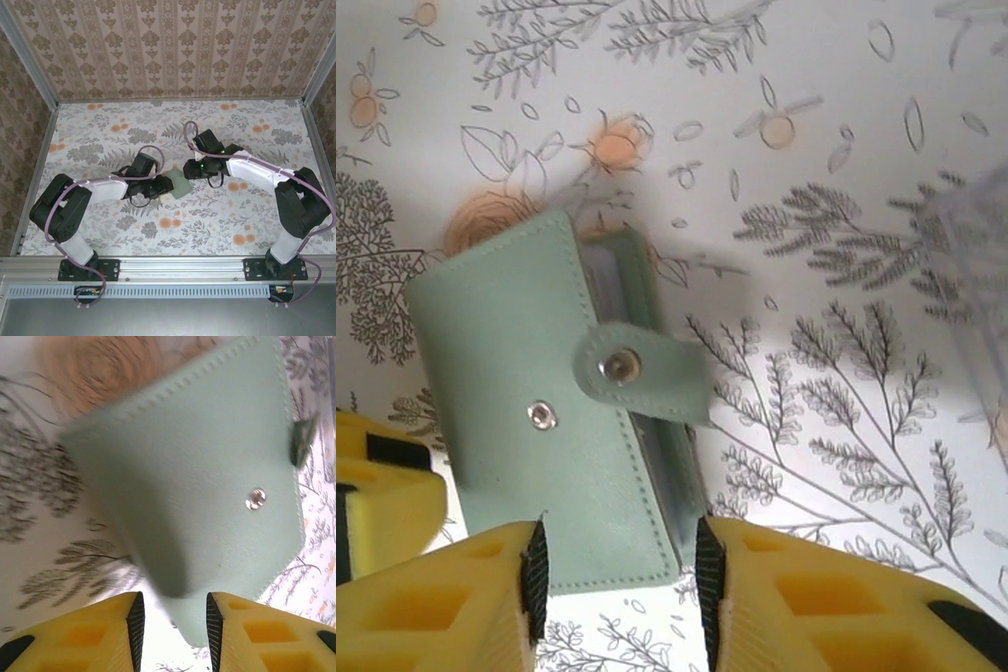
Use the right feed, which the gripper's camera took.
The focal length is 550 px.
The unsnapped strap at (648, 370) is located 55 millimetres from the end effector's fingertips.
